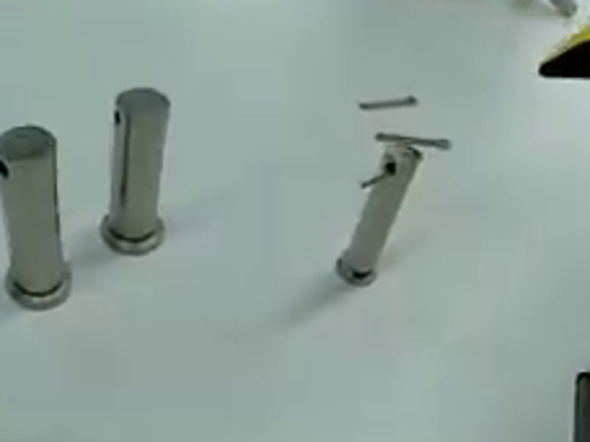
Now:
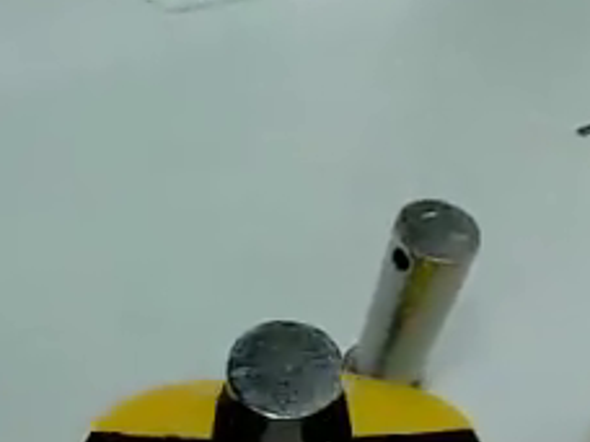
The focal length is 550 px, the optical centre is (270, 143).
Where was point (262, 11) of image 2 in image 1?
out of view
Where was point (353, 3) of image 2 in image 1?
out of view
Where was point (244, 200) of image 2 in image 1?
[68, 120]
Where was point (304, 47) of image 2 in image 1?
[149, 27]
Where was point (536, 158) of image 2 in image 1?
[311, 119]
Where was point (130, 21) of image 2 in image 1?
out of view
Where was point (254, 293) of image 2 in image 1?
[58, 174]
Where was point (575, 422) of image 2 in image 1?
[277, 286]
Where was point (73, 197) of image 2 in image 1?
out of view
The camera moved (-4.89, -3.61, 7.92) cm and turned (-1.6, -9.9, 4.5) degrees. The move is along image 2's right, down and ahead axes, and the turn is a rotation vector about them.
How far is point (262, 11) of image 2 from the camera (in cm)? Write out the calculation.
Same point in image 1: out of view, so can't triangulate
Depth ~ 37.7 cm
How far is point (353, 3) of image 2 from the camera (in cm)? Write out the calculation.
Same point in image 1: out of view, so can't triangulate
Depth ~ 40.0 cm
